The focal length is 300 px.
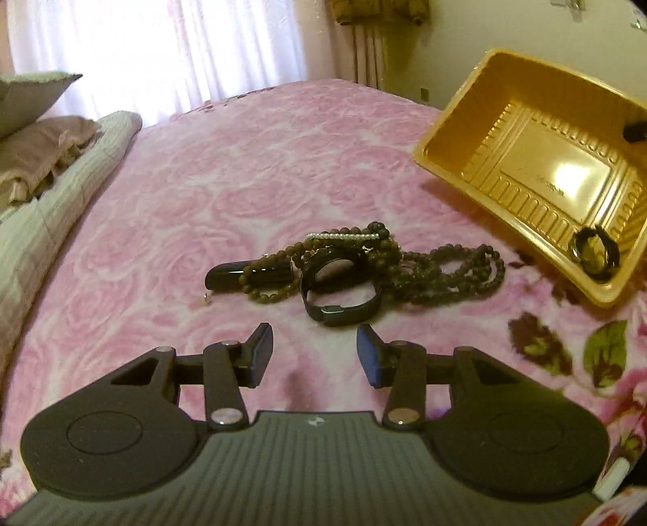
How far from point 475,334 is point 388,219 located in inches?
6.05

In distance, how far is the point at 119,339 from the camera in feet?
0.710

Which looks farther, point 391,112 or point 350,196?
point 391,112

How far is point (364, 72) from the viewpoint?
170.5cm

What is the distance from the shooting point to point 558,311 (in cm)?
17.6

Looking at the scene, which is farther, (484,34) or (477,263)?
(484,34)

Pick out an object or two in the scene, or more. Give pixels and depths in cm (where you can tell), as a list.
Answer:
- pink blanket [227, 170]: 48.9 cm
- dark tube [249, 275]: 23.5 cm
- black wristband [342, 306]
- bead strands [453, 271]

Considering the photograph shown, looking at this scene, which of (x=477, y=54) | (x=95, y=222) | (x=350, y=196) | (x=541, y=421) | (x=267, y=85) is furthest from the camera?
(x=267, y=85)

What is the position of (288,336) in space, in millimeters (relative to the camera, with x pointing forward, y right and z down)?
(207, -19, 57)

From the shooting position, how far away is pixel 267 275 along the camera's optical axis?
0.777 feet

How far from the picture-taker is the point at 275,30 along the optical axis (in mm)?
1413

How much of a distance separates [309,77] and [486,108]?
1.669m

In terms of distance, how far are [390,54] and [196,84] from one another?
4.171 ft

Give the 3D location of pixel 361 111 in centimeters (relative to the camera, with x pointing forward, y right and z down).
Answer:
(66.2, 10.8, -34.7)

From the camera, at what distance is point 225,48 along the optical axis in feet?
4.528

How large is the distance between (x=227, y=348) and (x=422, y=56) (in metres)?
2.102

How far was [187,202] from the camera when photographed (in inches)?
15.98

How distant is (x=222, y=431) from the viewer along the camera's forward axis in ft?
0.184
